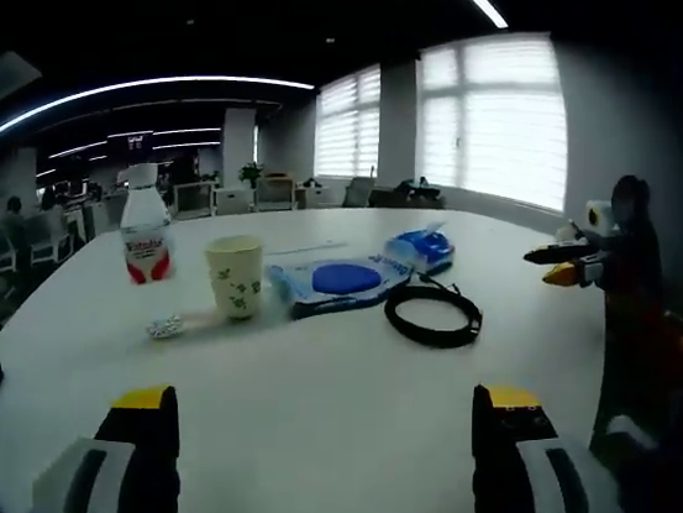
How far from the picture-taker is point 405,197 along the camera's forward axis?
2401mm

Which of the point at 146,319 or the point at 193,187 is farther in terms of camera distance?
the point at 193,187

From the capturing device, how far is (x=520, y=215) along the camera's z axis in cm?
179.1

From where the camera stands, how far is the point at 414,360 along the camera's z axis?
0.777ft

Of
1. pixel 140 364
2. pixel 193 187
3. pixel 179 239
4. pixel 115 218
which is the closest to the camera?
pixel 140 364

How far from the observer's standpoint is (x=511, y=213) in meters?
1.857

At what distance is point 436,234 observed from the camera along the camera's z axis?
0.490 meters

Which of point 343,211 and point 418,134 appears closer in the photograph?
point 343,211

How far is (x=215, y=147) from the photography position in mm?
5157

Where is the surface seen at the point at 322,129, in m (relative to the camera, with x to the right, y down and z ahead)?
(-0.323, -2.343, 4.397)

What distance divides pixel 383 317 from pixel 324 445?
0.627ft

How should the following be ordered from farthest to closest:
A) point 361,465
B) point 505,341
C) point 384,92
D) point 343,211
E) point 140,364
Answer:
point 384,92
point 343,211
point 505,341
point 140,364
point 361,465

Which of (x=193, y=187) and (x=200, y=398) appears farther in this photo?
(x=193, y=187)

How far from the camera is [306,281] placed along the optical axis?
385 mm

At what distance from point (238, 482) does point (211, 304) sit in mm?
256

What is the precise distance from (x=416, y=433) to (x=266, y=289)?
29.4 centimetres

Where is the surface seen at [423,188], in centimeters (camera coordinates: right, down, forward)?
(77.0, -64.5, 233.0)

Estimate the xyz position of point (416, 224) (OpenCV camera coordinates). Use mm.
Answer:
(292, -126, 980)

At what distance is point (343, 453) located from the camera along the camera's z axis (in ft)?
0.452

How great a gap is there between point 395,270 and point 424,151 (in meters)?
2.689

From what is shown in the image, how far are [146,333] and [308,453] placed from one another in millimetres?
238

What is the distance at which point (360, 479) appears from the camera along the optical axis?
118 millimetres

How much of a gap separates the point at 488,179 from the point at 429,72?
1.479 meters
